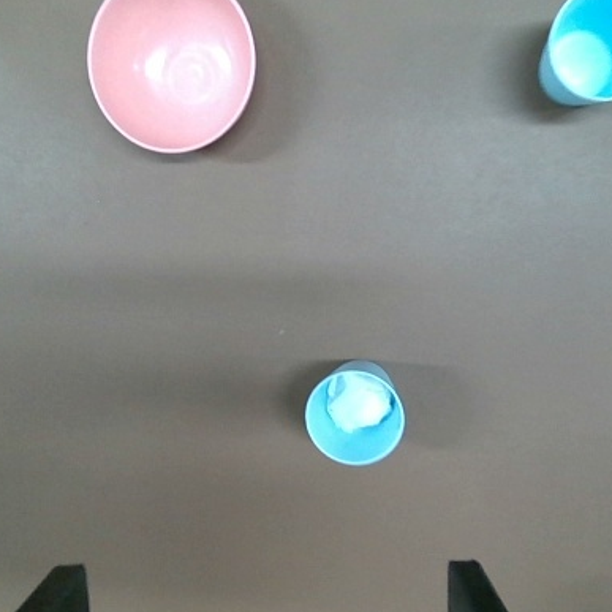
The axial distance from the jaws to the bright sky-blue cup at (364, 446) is 34.4 centimetres.
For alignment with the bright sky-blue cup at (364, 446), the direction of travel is right.
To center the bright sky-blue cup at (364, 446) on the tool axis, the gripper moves 5.9 centimetres right and 6.4 centimetres down.
